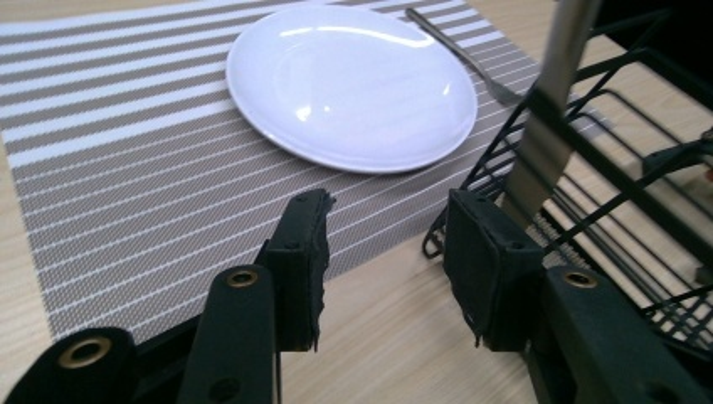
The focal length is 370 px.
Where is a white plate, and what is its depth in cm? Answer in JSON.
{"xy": [352, 90], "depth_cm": 30.0}
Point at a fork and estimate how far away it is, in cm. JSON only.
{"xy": [507, 96], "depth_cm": 33.6}
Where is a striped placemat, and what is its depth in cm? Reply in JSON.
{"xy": [157, 186], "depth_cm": 22.6}
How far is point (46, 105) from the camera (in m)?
0.247
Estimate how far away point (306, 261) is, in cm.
7.6
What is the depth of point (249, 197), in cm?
23.3
